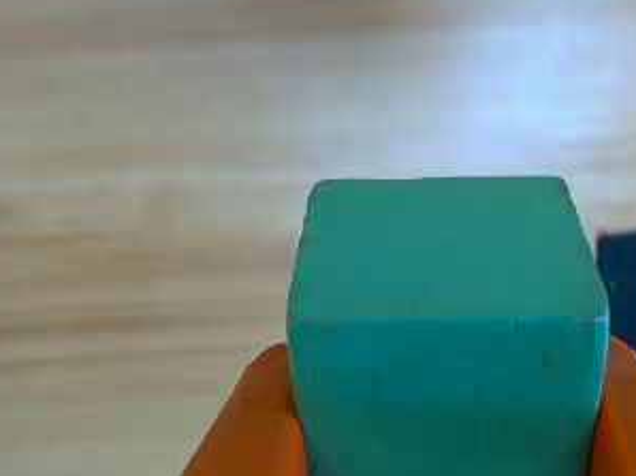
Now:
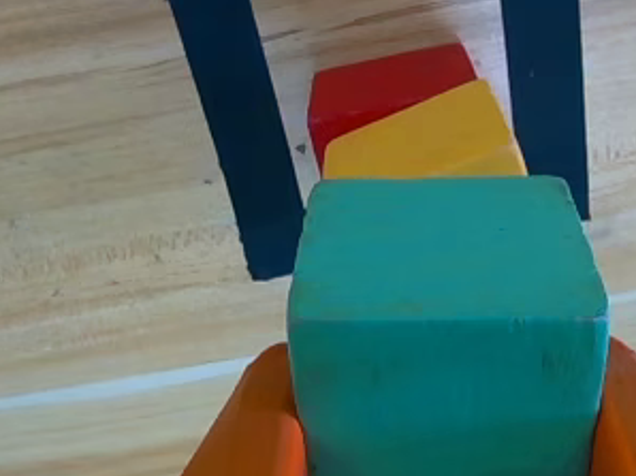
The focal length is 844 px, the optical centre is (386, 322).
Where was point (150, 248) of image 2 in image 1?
hidden
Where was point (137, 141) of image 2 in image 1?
hidden
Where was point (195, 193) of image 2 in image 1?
hidden
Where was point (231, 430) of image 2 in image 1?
on the gripper
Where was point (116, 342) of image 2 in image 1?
out of view
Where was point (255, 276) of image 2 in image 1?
out of view
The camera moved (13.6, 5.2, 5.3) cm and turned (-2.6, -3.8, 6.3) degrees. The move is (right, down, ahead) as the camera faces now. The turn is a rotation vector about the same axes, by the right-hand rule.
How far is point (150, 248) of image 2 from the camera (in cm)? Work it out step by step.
Same point in image 1: hidden, so can't triangulate
Depth by eye ≈ 24.7 cm
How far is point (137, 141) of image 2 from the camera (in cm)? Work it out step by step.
Same point in image 1: hidden, so can't triangulate
Depth by eye ≈ 22.9 cm
